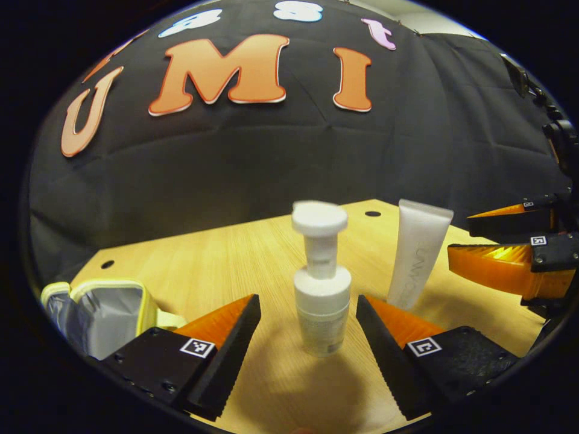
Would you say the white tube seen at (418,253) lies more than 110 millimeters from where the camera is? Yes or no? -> Yes.
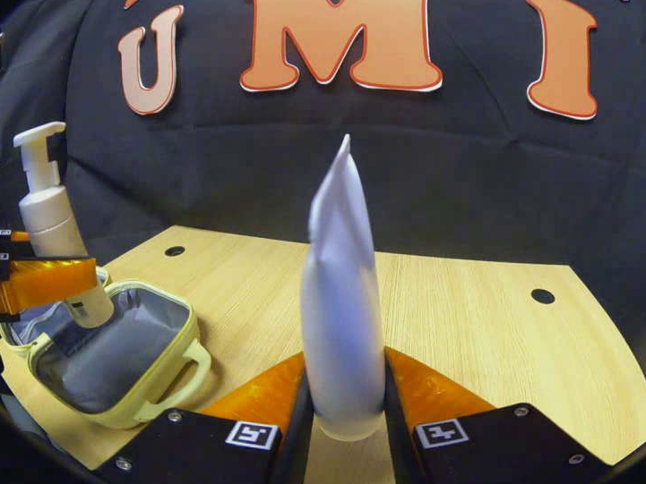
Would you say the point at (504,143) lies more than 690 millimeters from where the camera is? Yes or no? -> No.
